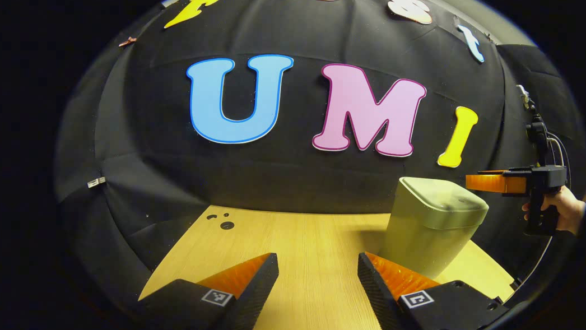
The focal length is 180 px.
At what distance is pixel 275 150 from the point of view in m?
0.535

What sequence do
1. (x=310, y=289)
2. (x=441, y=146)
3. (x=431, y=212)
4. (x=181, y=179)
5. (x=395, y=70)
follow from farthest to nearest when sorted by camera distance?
(x=181, y=179), (x=441, y=146), (x=395, y=70), (x=310, y=289), (x=431, y=212)

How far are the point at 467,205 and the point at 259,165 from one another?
573 millimetres

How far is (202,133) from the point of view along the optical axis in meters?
0.496

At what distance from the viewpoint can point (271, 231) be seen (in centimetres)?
57.9

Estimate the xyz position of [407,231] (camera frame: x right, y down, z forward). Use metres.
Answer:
(0.241, 0.160, 0.302)

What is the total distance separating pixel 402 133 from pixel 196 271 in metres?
0.765

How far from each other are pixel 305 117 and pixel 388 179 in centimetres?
37.9

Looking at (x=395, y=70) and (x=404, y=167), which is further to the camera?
(x=404, y=167)

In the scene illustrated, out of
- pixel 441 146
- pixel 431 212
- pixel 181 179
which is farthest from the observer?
pixel 181 179

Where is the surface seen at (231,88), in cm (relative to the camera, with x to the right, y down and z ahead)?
(-18.1, -24.4, 44.6)

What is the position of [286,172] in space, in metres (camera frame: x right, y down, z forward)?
(-0.021, 0.029, 0.582)

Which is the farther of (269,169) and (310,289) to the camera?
(269,169)

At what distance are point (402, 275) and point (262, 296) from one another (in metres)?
0.099

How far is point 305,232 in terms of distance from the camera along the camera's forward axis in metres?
0.578

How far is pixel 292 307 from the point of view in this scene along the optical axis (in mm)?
272

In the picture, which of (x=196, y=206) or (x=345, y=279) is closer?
(x=345, y=279)

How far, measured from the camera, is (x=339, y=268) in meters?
0.401

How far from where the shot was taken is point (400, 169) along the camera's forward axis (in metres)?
0.545

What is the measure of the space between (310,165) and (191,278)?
20.42 inches

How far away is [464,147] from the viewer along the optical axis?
48.5 centimetres

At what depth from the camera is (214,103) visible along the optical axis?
0.461 metres

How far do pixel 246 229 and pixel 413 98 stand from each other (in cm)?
74.9
